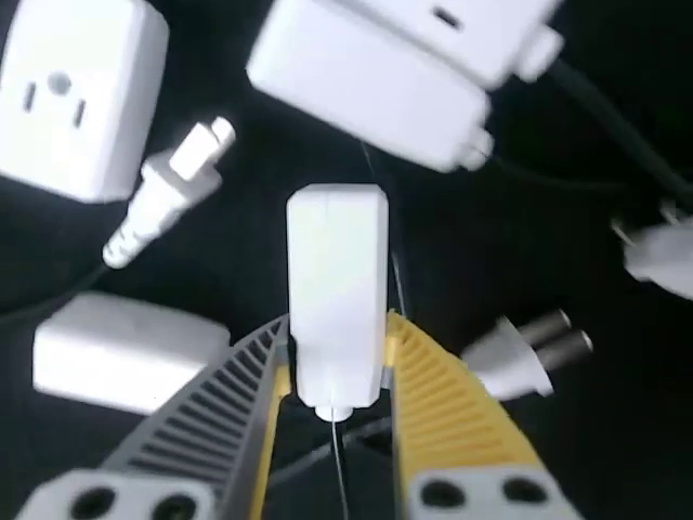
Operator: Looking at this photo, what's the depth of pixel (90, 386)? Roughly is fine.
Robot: 14 cm.
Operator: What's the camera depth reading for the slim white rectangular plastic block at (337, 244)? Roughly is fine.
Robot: 11 cm.
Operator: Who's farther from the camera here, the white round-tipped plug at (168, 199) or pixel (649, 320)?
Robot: Pixel (649, 320).
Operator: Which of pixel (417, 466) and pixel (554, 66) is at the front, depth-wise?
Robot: Pixel (417, 466).
